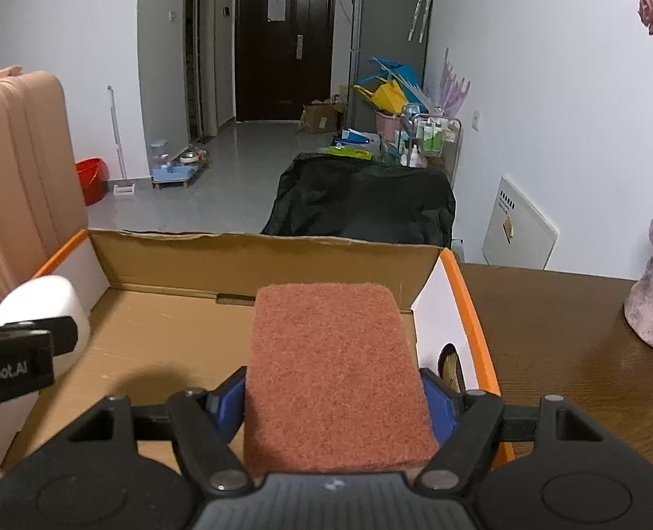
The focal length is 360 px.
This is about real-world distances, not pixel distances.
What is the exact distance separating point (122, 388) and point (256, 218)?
197.0cm

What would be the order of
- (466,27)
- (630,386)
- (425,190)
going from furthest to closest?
(466,27) > (425,190) > (630,386)

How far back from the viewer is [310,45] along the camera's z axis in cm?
373.6

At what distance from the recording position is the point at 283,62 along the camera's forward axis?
12.643 ft

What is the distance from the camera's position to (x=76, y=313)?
0.15m

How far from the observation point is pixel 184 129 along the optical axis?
294.3 cm

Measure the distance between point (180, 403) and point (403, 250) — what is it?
21.7 centimetres

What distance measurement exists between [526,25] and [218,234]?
4.147 feet

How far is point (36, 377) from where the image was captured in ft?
0.28

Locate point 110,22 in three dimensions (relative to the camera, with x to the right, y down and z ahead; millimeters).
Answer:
(-1471, -1682, 1706)

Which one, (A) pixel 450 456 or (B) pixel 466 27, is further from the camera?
(B) pixel 466 27

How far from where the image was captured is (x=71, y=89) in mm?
1938

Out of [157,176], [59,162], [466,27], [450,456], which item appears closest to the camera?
[450,456]

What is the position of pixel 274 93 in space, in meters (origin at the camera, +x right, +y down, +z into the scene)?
(-0.646, -2.130, 4.083)

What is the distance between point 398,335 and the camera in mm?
141

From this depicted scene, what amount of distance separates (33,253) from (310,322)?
1.015 feet

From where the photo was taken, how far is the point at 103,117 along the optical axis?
211.4cm

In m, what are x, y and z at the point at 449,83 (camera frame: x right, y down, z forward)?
(0.672, -1.022, 1.748)

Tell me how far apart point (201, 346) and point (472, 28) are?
1841 mm

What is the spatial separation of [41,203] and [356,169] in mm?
841

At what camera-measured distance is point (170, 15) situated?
7.101 ft

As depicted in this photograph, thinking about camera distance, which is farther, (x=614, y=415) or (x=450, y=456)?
(x=614, y=415)

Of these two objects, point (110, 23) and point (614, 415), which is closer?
point (614, 415)
